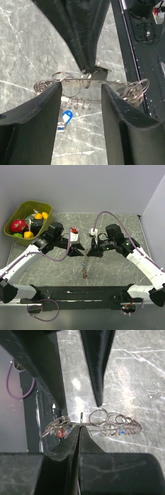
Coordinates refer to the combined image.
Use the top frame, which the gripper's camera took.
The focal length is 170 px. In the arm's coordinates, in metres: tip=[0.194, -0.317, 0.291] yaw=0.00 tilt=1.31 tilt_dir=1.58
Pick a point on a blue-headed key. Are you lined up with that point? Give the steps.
Blue-headed key: at (66, 116)
Where the gripper would land if lowered straight down: (91, 123)
Offset right in the picture ≈ -0.059 m
Offset up in the picture ≈ 0.016 m
Picture right, in the arm's axes = (cos(yaw), sin(yaw)) = (cos(0.00), sin(0.00)) = (1.000, 0.000)
Picture up, in the arm's axes = (-sin(yaw), cos(yaw)) = (0.000, 1.000)
Move = offset right * picture right + offset up * picture up = -0.059 * (1.000, 0.000) + 0.016 * (0.000, 1.000) = (-0.059, 0.016) m
New position = tip + move = (0.194, -0.317) + (-0.059, 0.016) = (0.135, -0.301) m
Length of the move = sqrt((-0.059)^2 + 0.016^2) = 0.061 m
Lined up (within 0.02 m)? 0.061 >= 0.02, so no
